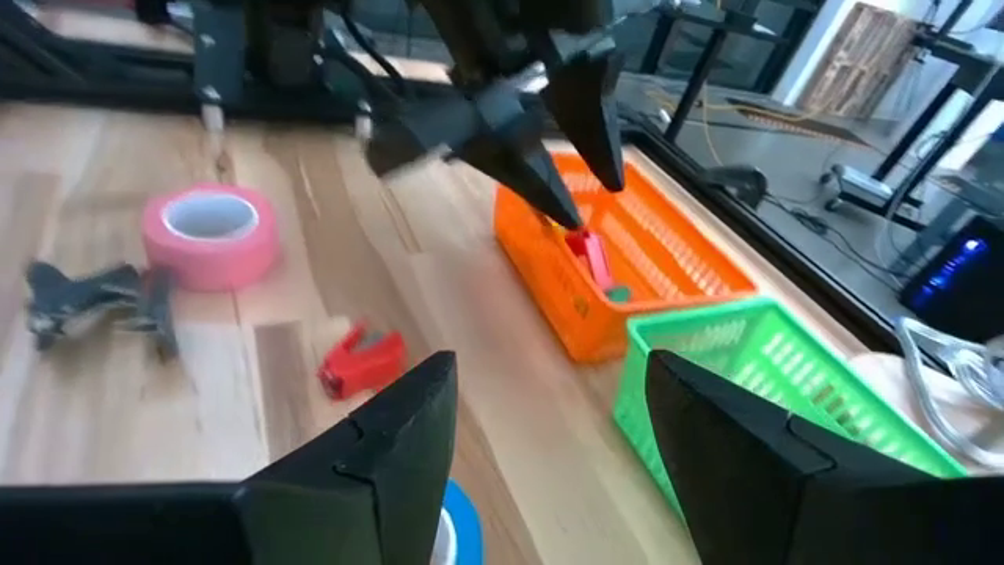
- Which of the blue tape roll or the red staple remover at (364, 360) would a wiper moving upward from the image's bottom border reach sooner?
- the blue tape roll
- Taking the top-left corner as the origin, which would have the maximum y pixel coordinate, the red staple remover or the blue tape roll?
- the blue tape roll
